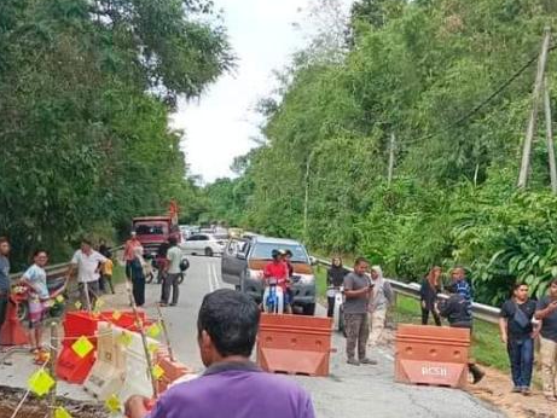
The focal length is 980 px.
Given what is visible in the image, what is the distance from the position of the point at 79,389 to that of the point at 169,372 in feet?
10.6

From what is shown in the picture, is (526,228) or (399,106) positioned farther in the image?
(399,106)

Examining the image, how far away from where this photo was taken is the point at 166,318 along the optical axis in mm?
21515

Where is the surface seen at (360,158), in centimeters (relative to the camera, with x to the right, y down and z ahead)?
(393, -238, 4777)

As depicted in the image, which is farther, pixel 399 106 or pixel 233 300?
pixel 399 106

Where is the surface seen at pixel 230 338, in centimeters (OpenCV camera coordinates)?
(-17, 45, 338)

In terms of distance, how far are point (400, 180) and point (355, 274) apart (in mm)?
22785

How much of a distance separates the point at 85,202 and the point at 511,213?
10.0m

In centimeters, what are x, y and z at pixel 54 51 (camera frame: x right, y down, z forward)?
(-438, -308, 1928)

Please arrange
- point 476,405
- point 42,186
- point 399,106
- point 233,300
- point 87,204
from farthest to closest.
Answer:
point 399,106, point 87,204, point 42,186, point 476,405, point 233,300

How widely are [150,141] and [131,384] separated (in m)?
32.4

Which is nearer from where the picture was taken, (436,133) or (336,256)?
(336,256)

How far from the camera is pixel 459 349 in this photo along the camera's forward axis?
48.2ft

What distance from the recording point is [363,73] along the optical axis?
51128 mm

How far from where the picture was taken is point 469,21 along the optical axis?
38.1 m

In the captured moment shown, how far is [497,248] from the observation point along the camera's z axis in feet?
75.6

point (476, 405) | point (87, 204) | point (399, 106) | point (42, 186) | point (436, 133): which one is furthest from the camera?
point (399, 106)

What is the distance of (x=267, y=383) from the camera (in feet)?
10.9

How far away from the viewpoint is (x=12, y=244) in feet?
79.0

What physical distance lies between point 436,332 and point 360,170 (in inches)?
1314

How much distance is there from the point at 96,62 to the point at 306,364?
859 centimetres

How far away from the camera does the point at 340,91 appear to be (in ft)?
173

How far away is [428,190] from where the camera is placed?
33790 mm
